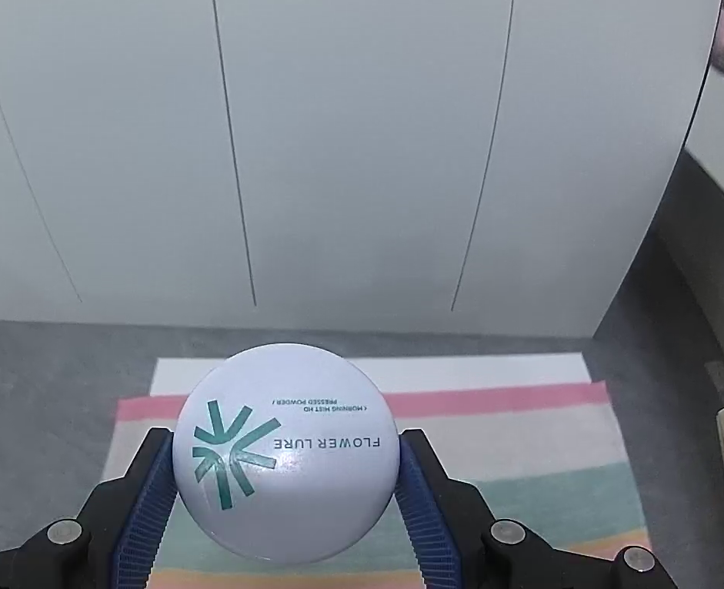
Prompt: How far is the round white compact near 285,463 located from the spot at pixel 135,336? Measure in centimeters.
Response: 115.1

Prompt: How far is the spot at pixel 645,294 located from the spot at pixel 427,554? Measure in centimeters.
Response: 158.6

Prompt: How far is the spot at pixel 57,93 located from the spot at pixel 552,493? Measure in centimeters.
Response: 98.4

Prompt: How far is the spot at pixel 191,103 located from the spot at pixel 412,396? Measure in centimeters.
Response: 60.4

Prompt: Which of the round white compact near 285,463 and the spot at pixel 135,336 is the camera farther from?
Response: spot at pixel 135,336

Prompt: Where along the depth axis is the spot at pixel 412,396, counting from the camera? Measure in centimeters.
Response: 52.5

